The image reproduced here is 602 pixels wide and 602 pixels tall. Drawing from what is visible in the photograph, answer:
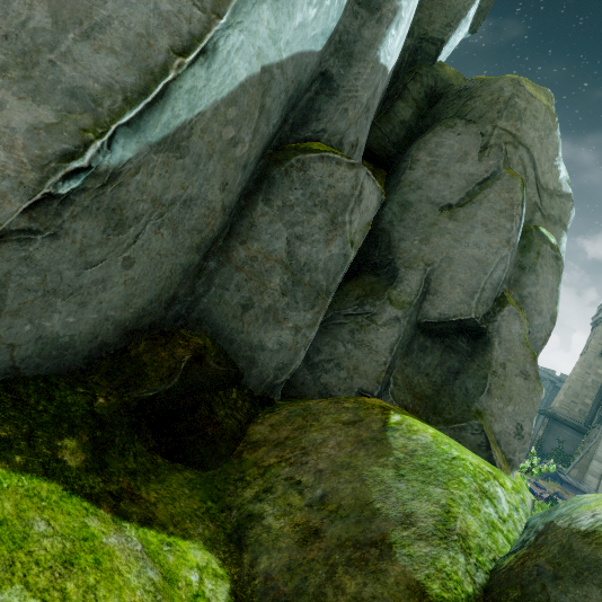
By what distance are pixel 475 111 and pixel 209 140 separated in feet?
21.7

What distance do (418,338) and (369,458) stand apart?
3.45 metres

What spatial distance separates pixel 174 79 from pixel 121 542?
3.17 meters

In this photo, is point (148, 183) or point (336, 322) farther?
point (336, 322)

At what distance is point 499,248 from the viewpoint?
623cm

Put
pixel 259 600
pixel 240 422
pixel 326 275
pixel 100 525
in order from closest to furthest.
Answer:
pixel 100 525, pixel 259 600, pixel 240 422, pixel 326 275

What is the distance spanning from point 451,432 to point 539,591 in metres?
3.71

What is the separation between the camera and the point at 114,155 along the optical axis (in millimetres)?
2504

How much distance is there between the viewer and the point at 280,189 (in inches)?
181

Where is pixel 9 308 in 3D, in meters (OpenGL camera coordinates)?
(-2.10, -0.05, -2.55)

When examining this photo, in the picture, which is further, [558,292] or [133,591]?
[558,292]

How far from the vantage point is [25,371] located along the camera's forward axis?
2.97 metres

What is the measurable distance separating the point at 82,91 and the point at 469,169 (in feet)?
22.2

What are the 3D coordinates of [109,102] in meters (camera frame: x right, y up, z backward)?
(-1.31, 1.37, -2.37)

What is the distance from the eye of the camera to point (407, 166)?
7.42 metres

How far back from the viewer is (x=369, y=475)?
3307mm

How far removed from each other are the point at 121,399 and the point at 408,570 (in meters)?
2.68

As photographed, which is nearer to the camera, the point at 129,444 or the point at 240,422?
the point at 129,444

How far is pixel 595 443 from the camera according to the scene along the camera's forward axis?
2779cm

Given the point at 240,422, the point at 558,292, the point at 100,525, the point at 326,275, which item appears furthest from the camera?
the point at 558,292

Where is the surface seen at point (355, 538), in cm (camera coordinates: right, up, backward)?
(40, -174, -279)

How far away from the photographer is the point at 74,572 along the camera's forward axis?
2008mm

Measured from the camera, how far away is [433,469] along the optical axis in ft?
10.7
